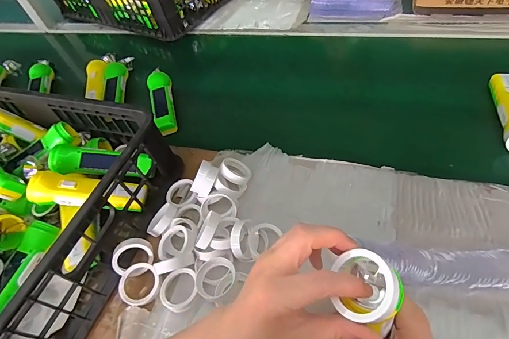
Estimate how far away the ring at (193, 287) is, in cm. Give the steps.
Opposite edges: (178, 269), (178, 313)
Actual size ≈ 5.9 cm
Size in pixels = 313 - 269 = 44 px
Focal length ≈ 320 px
Distance = focal length · actual size / size in pixels = 320 · 5.9 / 44 = 42.9 cm
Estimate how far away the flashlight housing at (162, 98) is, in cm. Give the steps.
Opposite edges: (156, 68), (168, 135)
Actual size ≈ 14.6 cm
Size in pixels = √((168 - 156)² + (135 - 68)²) = 68 px
Distance = focal length · actual size / size in pixels = 320 · 14.6 / 68 = 68.7 cm
